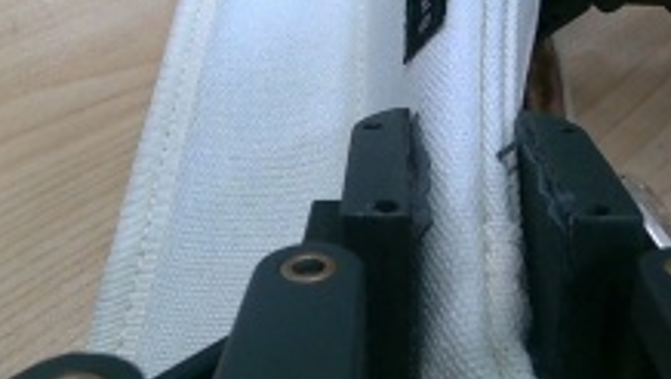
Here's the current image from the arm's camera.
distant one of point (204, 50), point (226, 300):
Point (204, 50).
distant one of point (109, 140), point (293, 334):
Point (109, 140).
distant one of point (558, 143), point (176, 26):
Point (176, 26).
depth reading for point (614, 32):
226 mm.
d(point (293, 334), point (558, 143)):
52 mm.
